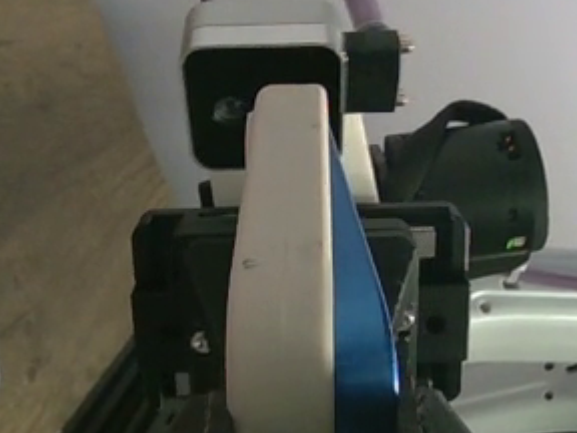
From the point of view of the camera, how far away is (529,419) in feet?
1.59

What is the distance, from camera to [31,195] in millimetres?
570

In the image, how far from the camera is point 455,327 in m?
0.25

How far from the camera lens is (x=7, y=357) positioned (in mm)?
498

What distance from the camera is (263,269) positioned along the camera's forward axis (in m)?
0.10

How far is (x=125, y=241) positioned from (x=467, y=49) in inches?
14.76

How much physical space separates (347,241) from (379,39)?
11.0 centimetres

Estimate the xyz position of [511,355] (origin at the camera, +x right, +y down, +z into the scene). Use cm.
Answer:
(11.4, 7.1, 40.6)

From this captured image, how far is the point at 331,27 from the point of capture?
0.20m

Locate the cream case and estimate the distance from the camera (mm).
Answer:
(285, 305), 93 mm

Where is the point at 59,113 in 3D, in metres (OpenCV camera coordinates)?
(-0.186, -0.084, 0.637)

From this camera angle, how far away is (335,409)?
9.0cm

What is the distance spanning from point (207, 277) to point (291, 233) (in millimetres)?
104

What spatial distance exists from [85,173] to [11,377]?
20.4 centimetres

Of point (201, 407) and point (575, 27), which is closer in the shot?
point (201, 407)

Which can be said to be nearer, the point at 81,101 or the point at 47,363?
the point at 47,363

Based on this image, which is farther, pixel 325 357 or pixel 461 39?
pixel 461 39

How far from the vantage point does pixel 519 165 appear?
30.2 centimetres
